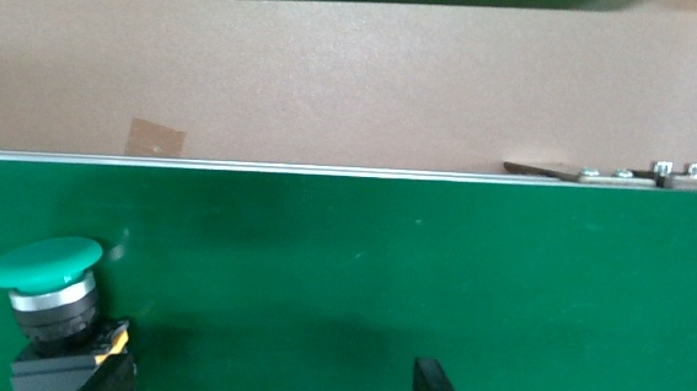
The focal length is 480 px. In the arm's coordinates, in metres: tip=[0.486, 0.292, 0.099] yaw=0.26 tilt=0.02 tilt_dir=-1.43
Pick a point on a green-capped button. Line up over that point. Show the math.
Green-capped button: pixel (47, 290)
Spot straight below the gripper: (282, 326)
Gap right in the image ~ -0.083 m
Gap up in the image ~ 0.025 m
Image right, in the arm's axes = (cos(yaw), sin(yaw)) = (cos(0.26), sin(0.26)) = (0.966, 0.257)
Image up, in the arm's axes = (-sin(yaw), cos(yaw)) = (-0.257, 0.966)
Move = gap right * image right + gap up * image up = -0.083 * (0.966, 0.257) + 0.025 * (-0.257, 0.966) = (-0.087, 0.003) m
New position = tip + move = (0.486, 0.292) + (-0.087, 0.003) = (0.399, 0.295) m
Length of the move = sqrt((-0.087)**2 + 0.003**2) = 0.087 m
Already lined up (within 0.02 m)? 0.087 >= 0.02, so no
